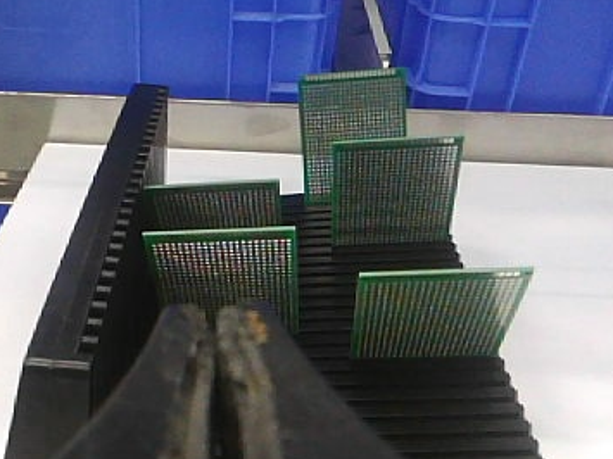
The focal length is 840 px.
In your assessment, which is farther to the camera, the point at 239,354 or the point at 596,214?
the point at 596,214

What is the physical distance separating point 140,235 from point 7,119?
294 millimetres

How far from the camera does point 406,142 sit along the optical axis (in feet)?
1.30

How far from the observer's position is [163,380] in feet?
0.32

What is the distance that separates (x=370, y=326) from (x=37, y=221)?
0.805 ft

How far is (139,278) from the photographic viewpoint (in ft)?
1.09

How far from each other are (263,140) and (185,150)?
0.06m

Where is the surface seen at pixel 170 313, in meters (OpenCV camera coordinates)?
(-0.019, 0.012, 0.118)

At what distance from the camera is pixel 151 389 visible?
0.10 metres

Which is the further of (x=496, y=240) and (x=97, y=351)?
(x=496, y=240)

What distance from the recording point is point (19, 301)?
16.73 inches

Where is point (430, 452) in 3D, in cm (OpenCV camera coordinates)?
(4.4, 8.0, 32.2)

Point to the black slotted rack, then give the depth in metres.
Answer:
[97, 290], 0.280 metres

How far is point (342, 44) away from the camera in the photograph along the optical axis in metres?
0.69

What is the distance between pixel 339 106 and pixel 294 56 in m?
0.12

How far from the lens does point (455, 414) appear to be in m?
0.34

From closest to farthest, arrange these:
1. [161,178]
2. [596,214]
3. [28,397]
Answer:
[28,397]
[161,178]
[596,214]

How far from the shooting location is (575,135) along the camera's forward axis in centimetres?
62.9
